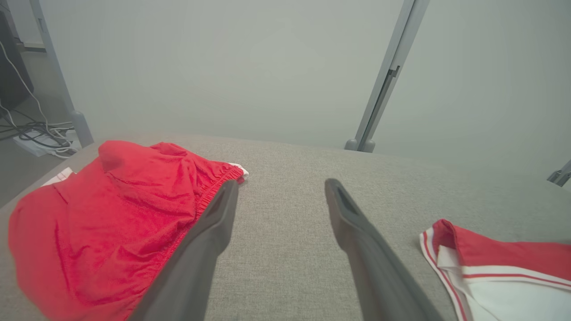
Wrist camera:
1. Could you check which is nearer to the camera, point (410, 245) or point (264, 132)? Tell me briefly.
The nearer to the camera, of point (410, 245) and point (264, 132), is point (410, 245).
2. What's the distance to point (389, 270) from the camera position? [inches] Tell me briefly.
Point (389, 270) has a depth from the camera of 2.4 inches.
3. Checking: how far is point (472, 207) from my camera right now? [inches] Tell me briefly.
Point (472, 207) is at a depth of 13.2 inches.
